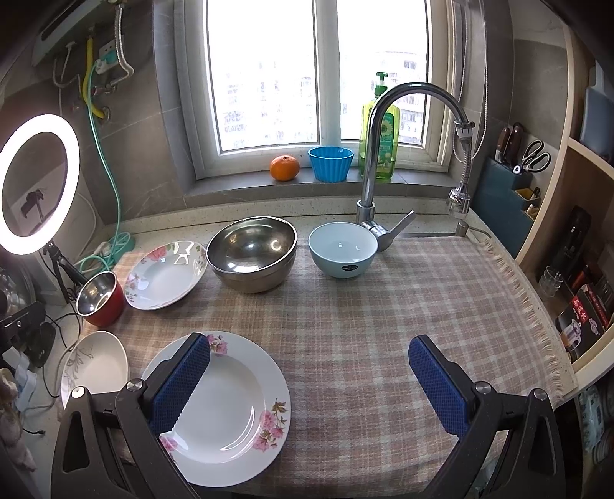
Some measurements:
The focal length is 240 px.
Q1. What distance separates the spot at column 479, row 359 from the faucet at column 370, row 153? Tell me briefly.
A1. Roughly 379 millimeters.

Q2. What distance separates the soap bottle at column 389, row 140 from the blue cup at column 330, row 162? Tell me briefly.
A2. Roughly 158 millimeters.

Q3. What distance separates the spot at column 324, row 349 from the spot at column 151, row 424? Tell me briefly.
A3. Roughly 269 millimeters.

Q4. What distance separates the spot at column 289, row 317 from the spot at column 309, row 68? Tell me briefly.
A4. Roughly 616 millimeters.

